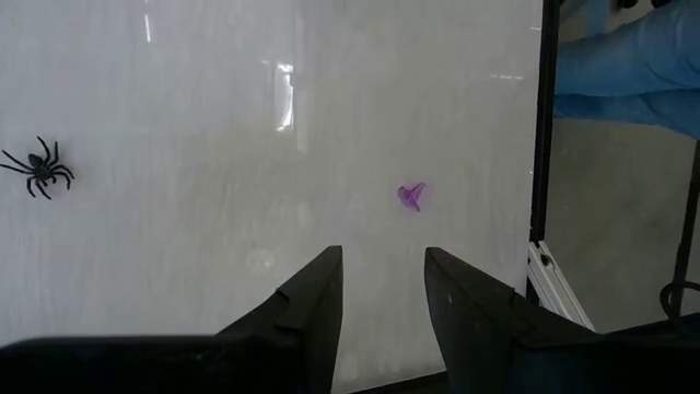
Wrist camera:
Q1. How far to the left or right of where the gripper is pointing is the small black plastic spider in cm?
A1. 18.7 to the left

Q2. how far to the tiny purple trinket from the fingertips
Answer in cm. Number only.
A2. 16.7

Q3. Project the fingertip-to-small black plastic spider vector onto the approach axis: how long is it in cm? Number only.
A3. 9.8

